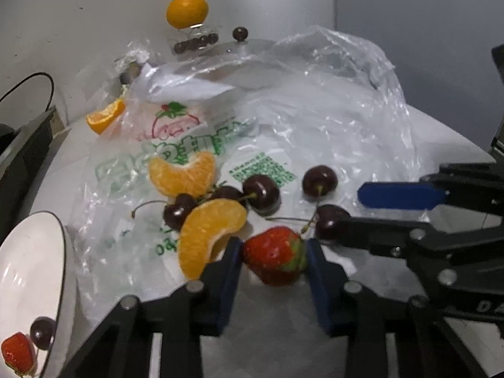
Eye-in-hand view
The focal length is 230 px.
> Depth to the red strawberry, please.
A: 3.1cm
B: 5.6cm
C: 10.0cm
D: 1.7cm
C: 10.0cm
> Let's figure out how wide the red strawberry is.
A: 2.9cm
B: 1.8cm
A: 2.9cm
